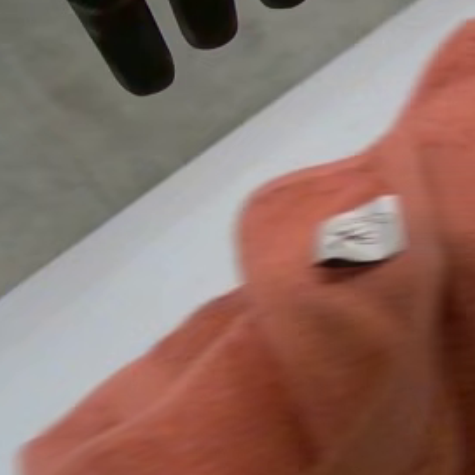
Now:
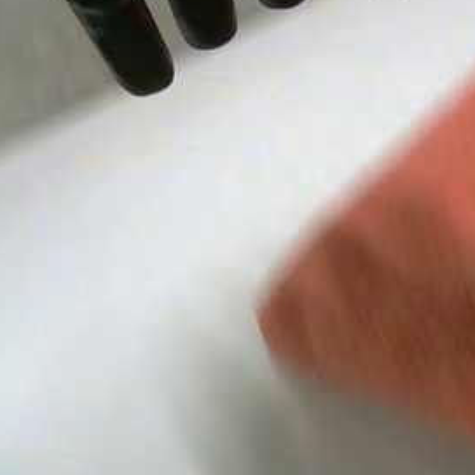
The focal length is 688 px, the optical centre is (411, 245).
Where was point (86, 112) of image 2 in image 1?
[89, 240]
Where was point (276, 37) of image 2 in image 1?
[257, 136]
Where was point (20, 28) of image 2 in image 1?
[18, 173]
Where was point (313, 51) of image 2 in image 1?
[292, 138]
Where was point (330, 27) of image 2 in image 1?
[305, 115]
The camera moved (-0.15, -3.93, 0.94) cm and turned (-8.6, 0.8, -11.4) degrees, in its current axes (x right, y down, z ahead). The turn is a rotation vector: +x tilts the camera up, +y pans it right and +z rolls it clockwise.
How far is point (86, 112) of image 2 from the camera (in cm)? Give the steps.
Match in image 1: (89, 240)
Lens distortion: small
With the camera's turn undone = (89, 240) rotated by (8.6, -0.8, 11.4) degrees = (89, 69)
Parallax in y = 69 - 112 = -43 px
Pixels from centre = 69 - 245 = -176 px
Depth = (focal length * move down - pixels from centre * move ahead) / parallax = (688 * (-3.93) - (-176) * 0.94) / (-43) = (-2703.84 - (-165.44)) / (-43) = -2538.4 / (-43) = 59.0 cm
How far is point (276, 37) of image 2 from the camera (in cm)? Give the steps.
Match in image 1: (257, 136)
Lens distortion: small
With the camera's turn undone = (257, 136) rotated by (8.6, -0.8, 11.4) degrees = (277, -4)
Parallax in y = -4 - 37 = -41 px
Pixels from centre = -4 - 245 = -249 px
Depth = (focal length * move down - pixels from centre * move ahead) / parallax = (688 * (-3.93) - (-249) * 0.94) / (-41) = (-2703.84 - (-234.06)) / (-41) = -2469.78 / (-41) = 60.2 cm
